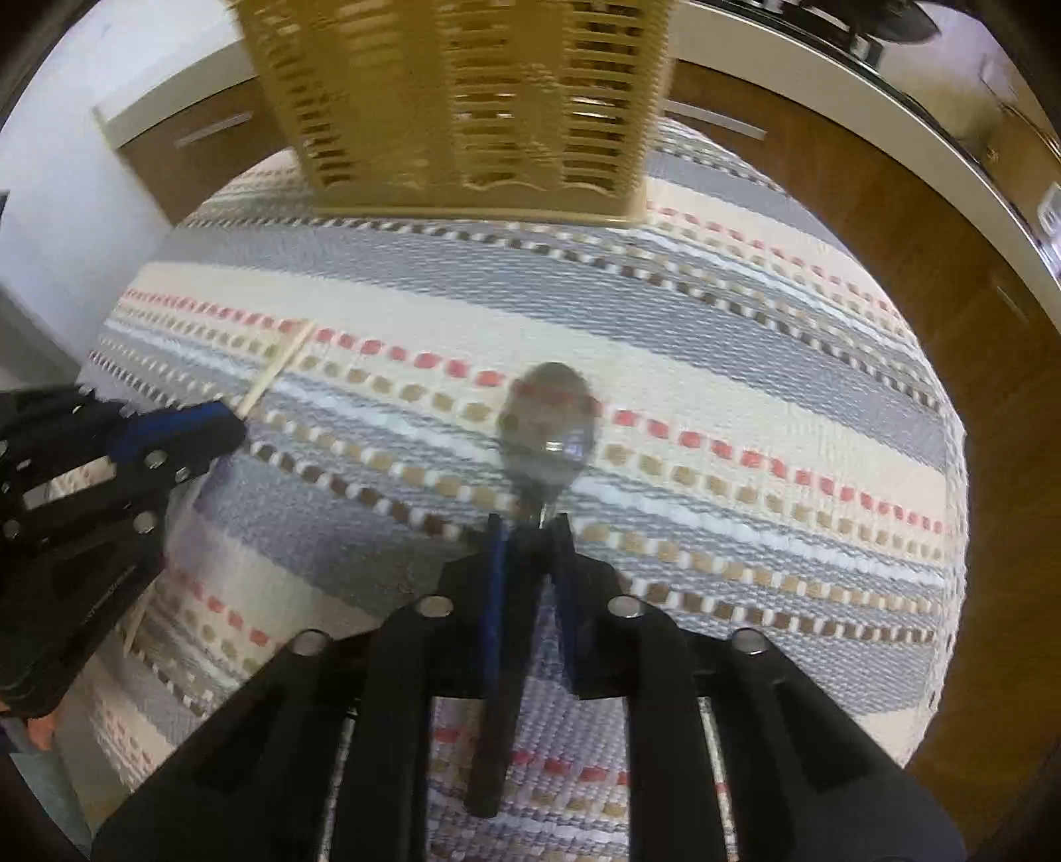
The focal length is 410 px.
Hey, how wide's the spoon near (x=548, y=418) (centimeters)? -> approximately 3 centimeters
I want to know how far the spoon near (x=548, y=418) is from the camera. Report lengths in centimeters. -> approximately 14 centimeters
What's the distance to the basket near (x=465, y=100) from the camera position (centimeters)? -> approximately 12 centimeters
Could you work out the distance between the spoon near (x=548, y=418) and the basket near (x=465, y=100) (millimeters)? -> approximately 133 millimeters
